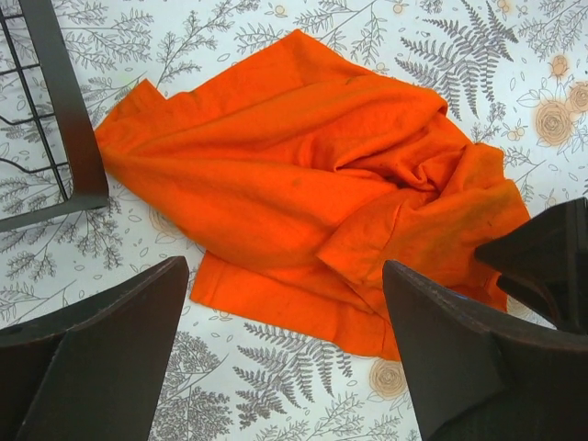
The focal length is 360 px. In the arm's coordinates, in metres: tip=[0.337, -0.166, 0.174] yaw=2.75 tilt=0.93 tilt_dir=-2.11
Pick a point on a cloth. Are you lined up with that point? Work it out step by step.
Cloth: pixel (327, 169)
Where the gripper would land if it went straight down: (254, 253)
Gap right in the image ≈ 0.052 m
Gap up in the image ≈ 0.063 m
Image right, in the arm's axes = (cos(yaw), sin(yaw)) = (cos(2.75), sin(2.75)) = (-0.924, 0.382)
Image up, in the arm's axes = (-sin(yaw), cos(yaw)) = (-0.382, -0.924)
Move = gap right × image right + gap up × image up = 0.052 × (-0.924, 0.382) + 0.063 × (-0.382, -0.924) = (-0.072, -0.038) m
Target = tip + move = (0.337, -0.166) + (-0.072, -0.038) = (0.265, -0.204) m
Length of the move = √((-0.072)² + (-0.038)²) = 0.081 m
Lined up (within 0.02 m)? 0.081 ≥ 0.02, so no
